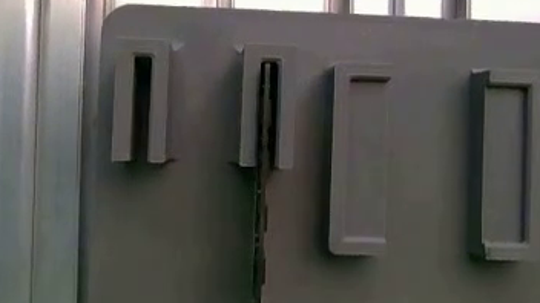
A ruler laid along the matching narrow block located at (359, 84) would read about 6 cm.
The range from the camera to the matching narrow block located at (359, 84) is 19 cm.
